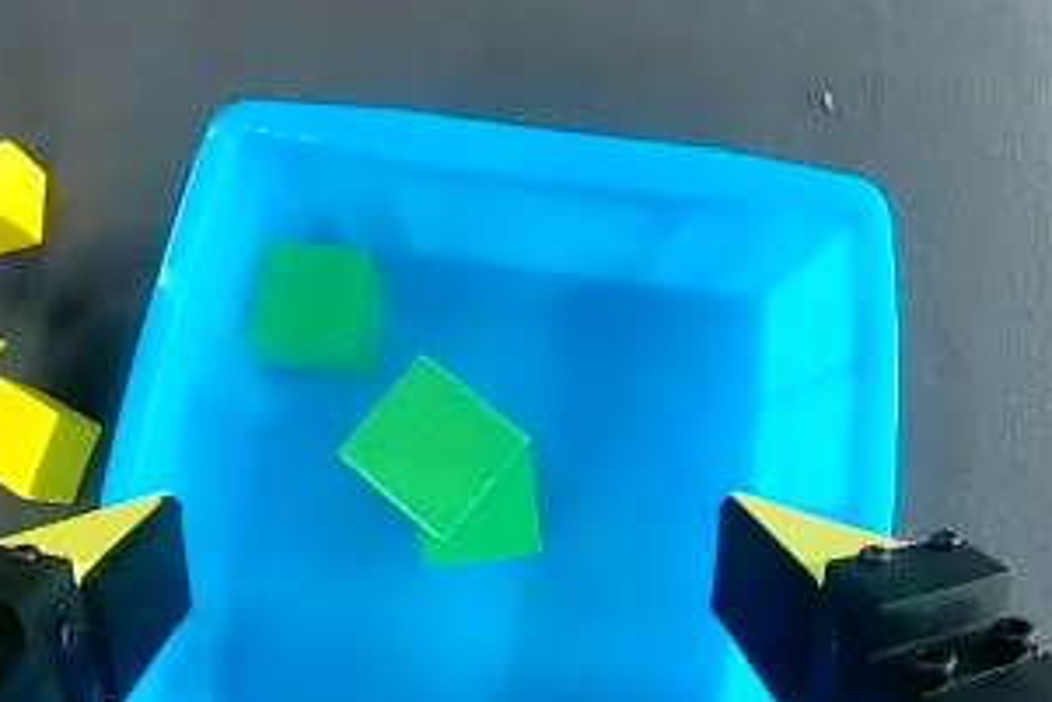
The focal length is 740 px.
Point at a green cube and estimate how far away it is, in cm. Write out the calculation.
Pixel: (435, 448)
Opposite edges: (413, 521), (509, 424)
Size in pixels = √((509 − 413)² + (521 − 424)²) = 136 px
Physical size ≈ 2.8 cm
Depth = focal length × physical size / size in pixels = 740 × 2.8 / 136 = 15.2 cm
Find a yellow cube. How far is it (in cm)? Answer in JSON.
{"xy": [29, 445], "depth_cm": 18.8}
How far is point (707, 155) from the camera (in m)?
0.161
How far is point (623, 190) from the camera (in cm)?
16.5
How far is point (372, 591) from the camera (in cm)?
19.4
